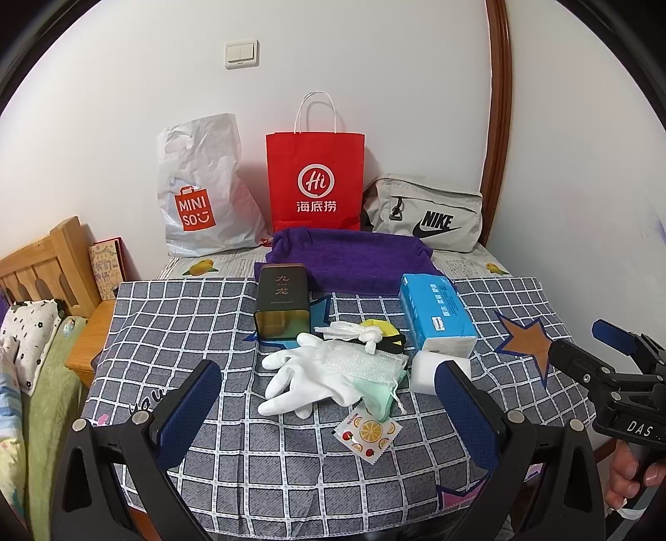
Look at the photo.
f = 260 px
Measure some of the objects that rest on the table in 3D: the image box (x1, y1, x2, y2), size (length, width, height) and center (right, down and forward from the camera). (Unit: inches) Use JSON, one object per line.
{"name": "white glove", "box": [258, 333, 361, 419], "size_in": [4.2, 4.0, 2.1], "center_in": [-1.3, 4.9, 11.3]}

